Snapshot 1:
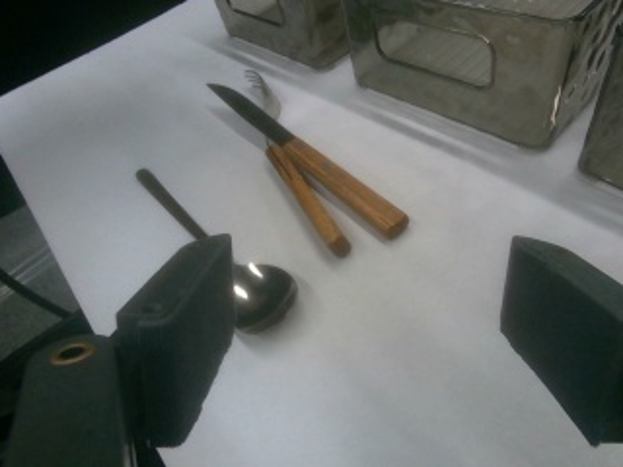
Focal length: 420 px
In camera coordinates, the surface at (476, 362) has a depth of 6.8 in.
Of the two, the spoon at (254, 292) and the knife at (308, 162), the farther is the knife.
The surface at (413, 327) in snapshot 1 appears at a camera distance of 7.5 in.
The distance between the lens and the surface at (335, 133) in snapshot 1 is 11.4 in.
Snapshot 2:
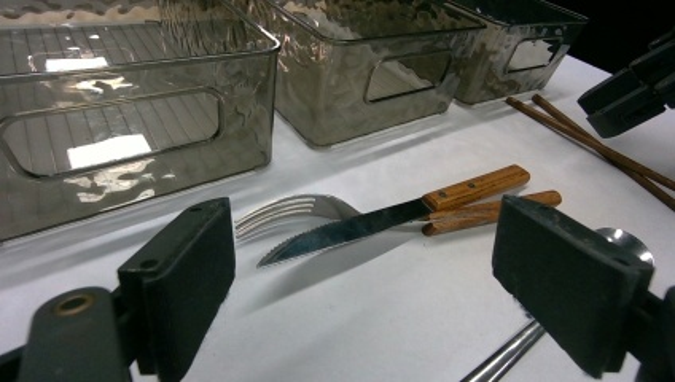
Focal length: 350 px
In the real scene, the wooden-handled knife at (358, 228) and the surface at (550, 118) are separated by 10.3 in, point to point.
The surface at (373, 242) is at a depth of 7.5 in.
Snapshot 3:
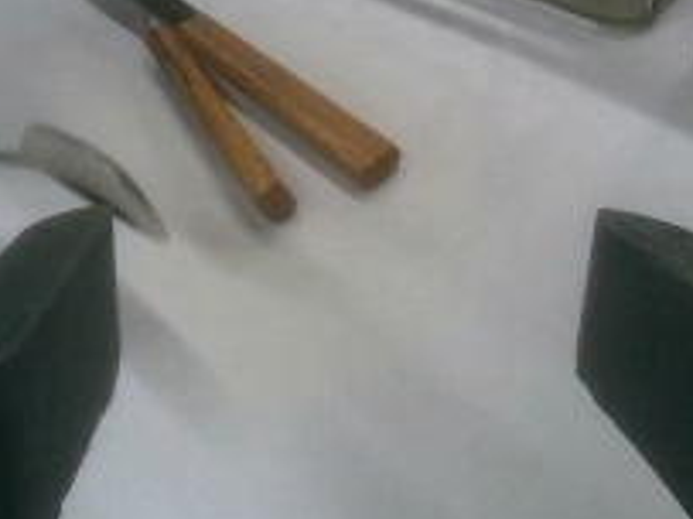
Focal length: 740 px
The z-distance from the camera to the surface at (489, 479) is 6.6 in.
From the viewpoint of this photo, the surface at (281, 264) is 8.2 in away.
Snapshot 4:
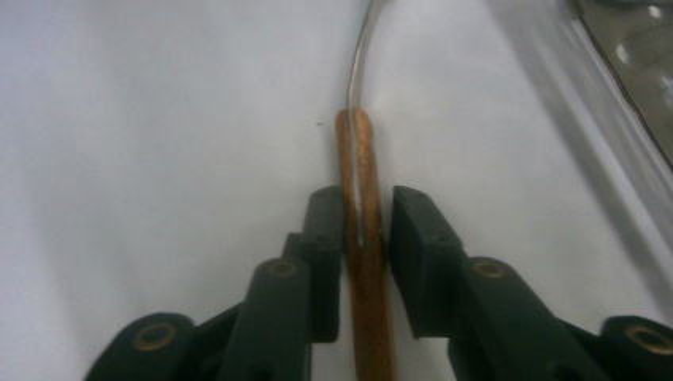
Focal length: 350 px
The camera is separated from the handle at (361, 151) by 3.9 in.
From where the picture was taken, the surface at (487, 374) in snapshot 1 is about 6.7 in away.
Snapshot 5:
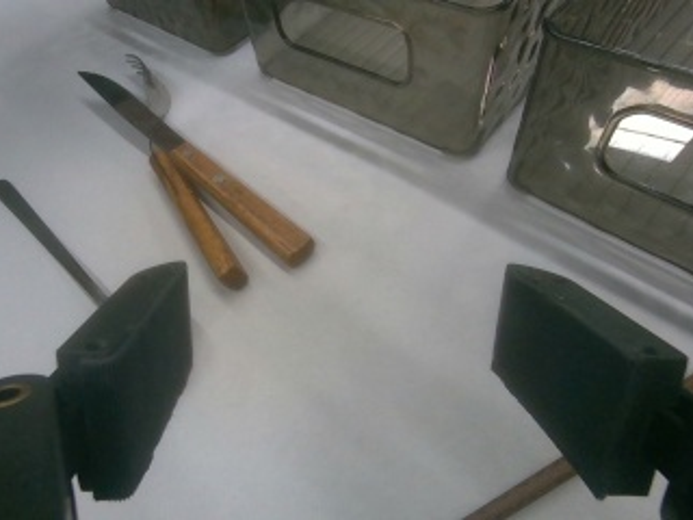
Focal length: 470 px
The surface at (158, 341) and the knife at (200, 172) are 6.7 in apart.
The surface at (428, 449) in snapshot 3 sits 6.8 in from the camera.
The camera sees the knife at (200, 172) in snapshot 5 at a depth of 9.1 in.
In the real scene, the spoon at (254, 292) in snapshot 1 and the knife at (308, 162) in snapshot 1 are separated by 3.6 in, point to point.
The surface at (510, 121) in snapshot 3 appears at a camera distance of 8.9 in.
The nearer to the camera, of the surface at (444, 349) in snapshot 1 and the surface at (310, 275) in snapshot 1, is the surface at (444, 349) in snapshot 1.
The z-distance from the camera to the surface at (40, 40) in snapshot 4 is 4.7 in.
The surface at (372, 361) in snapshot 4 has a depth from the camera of 3.5 in.
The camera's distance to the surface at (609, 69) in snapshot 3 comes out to 9.1 in.
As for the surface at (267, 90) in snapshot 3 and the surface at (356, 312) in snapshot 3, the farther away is the surface at (267, 90) in snapshot 3.
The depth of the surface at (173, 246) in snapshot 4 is 4.4 in.
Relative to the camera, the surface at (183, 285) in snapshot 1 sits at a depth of 3.0 in.
